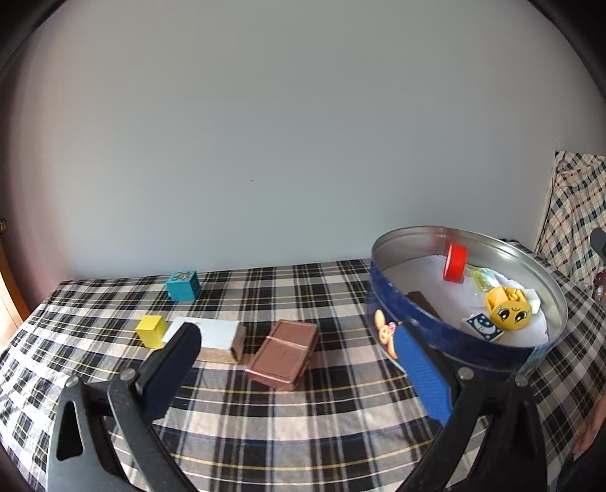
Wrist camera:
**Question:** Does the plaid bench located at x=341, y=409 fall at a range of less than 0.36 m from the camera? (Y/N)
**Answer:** Y

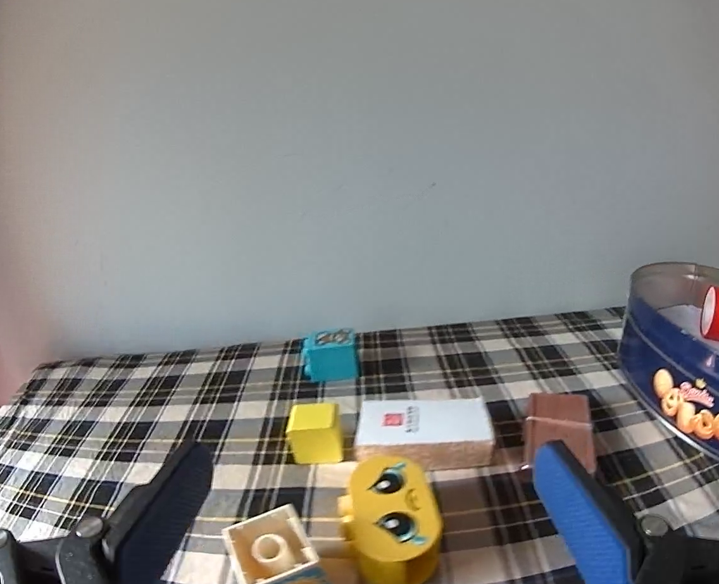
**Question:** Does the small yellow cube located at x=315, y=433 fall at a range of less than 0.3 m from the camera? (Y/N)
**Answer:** Y

